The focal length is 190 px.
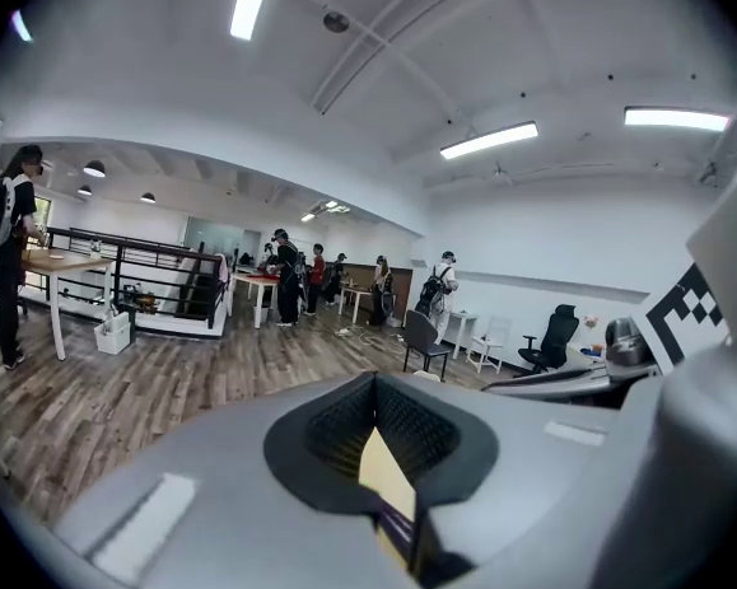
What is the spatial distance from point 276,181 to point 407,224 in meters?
2.54

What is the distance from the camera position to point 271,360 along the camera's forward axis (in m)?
2.01

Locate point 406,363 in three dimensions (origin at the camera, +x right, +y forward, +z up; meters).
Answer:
(0.467, 2.299, -0.857)

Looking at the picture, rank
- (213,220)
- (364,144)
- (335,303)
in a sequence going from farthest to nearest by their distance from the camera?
(335,303)
(213,220)
(364,144)

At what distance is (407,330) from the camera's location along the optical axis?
2176mm

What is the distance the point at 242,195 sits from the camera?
15.476 feet

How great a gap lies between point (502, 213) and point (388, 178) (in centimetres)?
221.2

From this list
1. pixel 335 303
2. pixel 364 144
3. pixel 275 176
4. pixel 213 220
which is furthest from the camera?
pixel 335 303

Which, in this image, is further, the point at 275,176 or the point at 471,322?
the point at 471,322

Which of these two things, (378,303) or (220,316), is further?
(378,303)

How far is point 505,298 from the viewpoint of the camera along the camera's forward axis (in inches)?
114.93

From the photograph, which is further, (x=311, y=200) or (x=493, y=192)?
(x=311, y=200)

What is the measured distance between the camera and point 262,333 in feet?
8.85

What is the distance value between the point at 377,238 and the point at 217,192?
505.2 centimetres

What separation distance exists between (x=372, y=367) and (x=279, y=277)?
2.26 meters

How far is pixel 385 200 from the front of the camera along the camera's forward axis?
3.29 meters

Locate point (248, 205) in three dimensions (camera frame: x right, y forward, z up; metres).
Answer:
(-3.613, 4.891, 2.616)

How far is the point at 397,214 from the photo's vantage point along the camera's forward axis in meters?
3.52

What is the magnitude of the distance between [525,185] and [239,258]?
7.30 meters

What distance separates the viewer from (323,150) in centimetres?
246.2

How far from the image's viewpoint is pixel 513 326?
2.79m

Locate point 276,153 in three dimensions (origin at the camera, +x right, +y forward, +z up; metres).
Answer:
(-1.276, 2.100, 1.912)

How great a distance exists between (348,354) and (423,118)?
3.71 m
